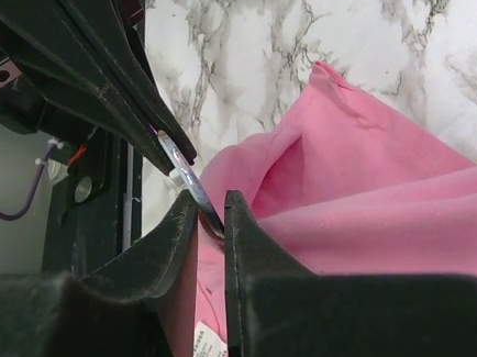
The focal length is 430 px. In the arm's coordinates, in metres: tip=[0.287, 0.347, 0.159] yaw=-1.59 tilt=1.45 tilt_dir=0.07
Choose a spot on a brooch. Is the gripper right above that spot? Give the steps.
Brooch: pixel (188, 180)
Spot straight below the gripper: (369, 278)
Error right in the image ≈ 0.000 m
Error up in the image ≈ 0.003 m
Image right, in the arm's axes = (cos(yaw), sin(yaw)) = (cos(-1.59), sin(-1.59)) = (-0.019, -1.000)
Image up, in the arm's axes = (-sin(yaw), cos(yaw)) = (1.000, -0.019)
Move = error right × image right + error up × image up = 0.000 × (-0.019, -1.000) + 0.003 × (1.000, -0.019) = (0.003, 0.000) m
New position = tip + move = (0.287, 0.347) + (0.003, 0.000) = (0.290, 0.347) m
Length of the move = √(0.003² + 0.000²) = 0.003 m
Lined up (within 0.02 m)? 0.003 < 0.02, so yes
